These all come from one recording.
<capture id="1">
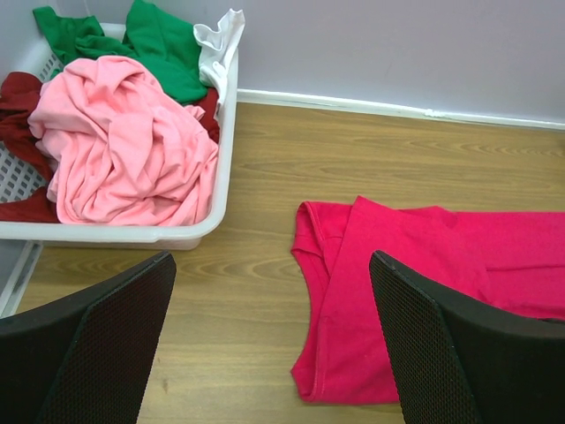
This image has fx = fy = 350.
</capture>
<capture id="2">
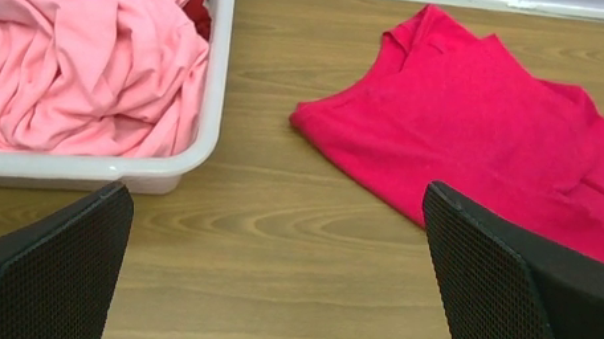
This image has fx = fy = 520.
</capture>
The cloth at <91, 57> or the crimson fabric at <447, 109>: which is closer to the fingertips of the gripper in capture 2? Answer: the cloth
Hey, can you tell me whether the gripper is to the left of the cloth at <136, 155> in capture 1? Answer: no
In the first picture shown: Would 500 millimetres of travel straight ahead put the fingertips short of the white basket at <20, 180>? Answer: no
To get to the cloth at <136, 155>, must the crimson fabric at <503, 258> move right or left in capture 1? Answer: left
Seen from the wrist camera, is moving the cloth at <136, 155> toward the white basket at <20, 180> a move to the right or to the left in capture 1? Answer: left
